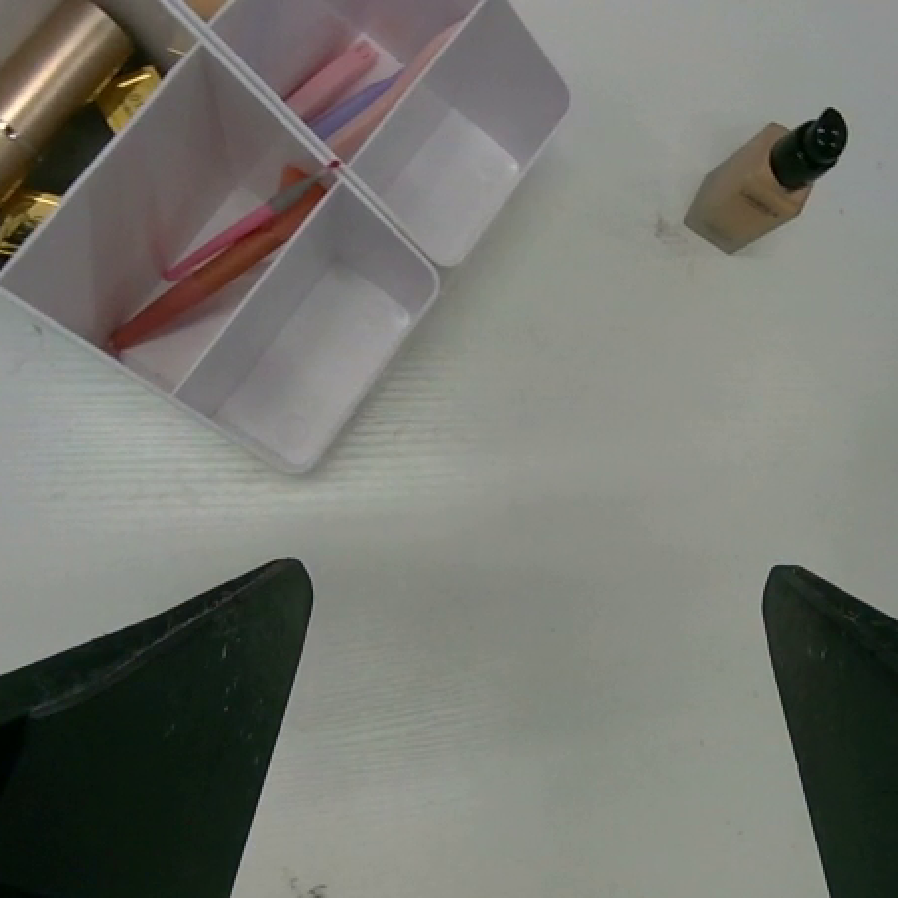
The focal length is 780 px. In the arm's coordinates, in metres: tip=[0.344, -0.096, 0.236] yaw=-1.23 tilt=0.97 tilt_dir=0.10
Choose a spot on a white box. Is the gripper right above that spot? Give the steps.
White box: at (296, 427)
Where the gripper would land: (395, 546)
Gap right in the image ≈ -0.044 m
Gap up in the image ≈ 0.052 m
Image right, in the arm's axes = (cos(yaw), sin(yaw)) = (cos(-1.23), sin(-1.23)) = (0.334, -0.942)
Image up, in the arm's axes = (-sin(yaw), cos(yaw)) = (0.942, 0.334)
Move = gap right × image right + gap up × image up = -0.044 × (0.334, -0.942) + 0.052 × (0.942, 0.334) = (0.034, 0.059) m
Target = tip + move = (0.344, -0.096) + (0.034, 0.059) = (0.378, -0.037) m
Length of the move = √(0.034² + 0.059²) = 0.068 m
Lined up (within 0.02 m)? 0.068 ≥ 0.02, so no
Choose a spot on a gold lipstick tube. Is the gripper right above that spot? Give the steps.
Gold lipstick tube: at (18, 100)
Where the gripper would land: (395, 546)
Gap right in the image ≈ -0.125 m
Gap up in the image ≈ 0.137 m
Image right, in the arm's axes = (cos(yaw), sin(yaw)) = (cos(-1.23), sin(-1.23)) = (0.334, -0.942)
Image up, in the arm's axes = (-sin(yaw), cos(yaw)) = (0.942, 0.334)
Move = gap right × image right + gap up × image up = -0.125 × (0.334, -0.942) + 0.137 × (0.942, 0.334) = (0.087, 0.164) m
Target = tip + move = (0.344, -0.096) + (0.087, 0.164) = (0.431, 0.068) m
Length of the move = √(0.087² + 0.164²) = 0.186 m
Lined up (within 0.02 m)? 0.186 ≥ 0.02, so no
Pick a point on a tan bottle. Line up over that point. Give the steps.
Tan bottle: at (762, 183)
Where the gripper would land: (395, 546)
Gap right in the image ≈ 0.147 m
Gap up in the image ≈ 0.160 m
Image right, in the arm's axes = (cos(yaw), sin(yaw)) = (cos(-1.23), sin(-1.23)) = (0.334, -0.942)
Image up, in the arm's axes = (-sin(yaw), cos(yaw)) = (0.942, 0.334)
Move = gap right × image right + gap up × image up = 0.147 × (0.334, -0.942) + 0.160 × (0.942, 0.334) = (0.200, -0.085) m
Target = tip + move = (0.344, -0.096) + (0.200, -0.085) = (0.544, -0.181) m
Length of the move = √(0.200² + (-0.085)²) = 0.217 m
Already lined up (within 0.02 m)? 0.217 ≥ 0.02, so no
